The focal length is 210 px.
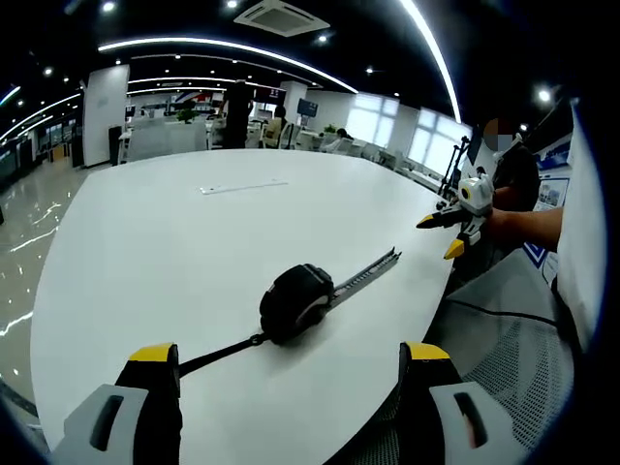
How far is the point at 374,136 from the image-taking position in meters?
5.053

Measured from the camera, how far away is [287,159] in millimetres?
976

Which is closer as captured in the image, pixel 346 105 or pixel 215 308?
pixel 215 308

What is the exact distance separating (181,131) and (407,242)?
120.9cm

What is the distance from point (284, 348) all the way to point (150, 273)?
0.743ft

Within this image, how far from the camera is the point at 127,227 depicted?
0.323 metres

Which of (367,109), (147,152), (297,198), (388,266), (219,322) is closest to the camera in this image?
(219,322)

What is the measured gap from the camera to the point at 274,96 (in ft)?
18.041

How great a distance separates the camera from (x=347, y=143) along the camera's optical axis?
3.123 m

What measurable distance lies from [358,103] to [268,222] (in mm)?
6738

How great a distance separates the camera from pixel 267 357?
0.203 m

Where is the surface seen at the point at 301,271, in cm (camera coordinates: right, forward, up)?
(0.4, 20.9, -2.7)

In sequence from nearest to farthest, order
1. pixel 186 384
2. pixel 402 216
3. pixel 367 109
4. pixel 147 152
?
pixel 186 384
pixel 402 216
pixel 147 152
pixel 367 109

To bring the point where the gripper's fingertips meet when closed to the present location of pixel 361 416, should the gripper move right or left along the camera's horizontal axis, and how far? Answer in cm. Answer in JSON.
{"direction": "right", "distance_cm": 6.5}

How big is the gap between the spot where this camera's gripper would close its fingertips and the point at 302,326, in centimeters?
10.8

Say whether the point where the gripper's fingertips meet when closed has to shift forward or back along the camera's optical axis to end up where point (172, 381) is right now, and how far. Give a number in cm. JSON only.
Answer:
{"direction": "back", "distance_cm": 5.4}

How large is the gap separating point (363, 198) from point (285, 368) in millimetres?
642

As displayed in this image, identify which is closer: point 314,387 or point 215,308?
point 314,387

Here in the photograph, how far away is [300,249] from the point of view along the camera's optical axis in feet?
1.235

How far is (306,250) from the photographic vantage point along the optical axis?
0.378 metres

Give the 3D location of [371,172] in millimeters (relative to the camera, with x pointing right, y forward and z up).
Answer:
(454, 1156, 451)

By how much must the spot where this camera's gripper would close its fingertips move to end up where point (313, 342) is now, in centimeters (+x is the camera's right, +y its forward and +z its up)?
(1.5, 11.3, -5.8)

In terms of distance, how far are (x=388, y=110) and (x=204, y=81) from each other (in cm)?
582.4

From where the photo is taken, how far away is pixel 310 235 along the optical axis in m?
0.422

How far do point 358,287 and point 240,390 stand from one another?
0.756ft

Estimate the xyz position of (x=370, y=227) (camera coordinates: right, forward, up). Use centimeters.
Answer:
(19.0, 51.4, 4.9)

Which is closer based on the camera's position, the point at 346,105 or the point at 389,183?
the point at 389,183
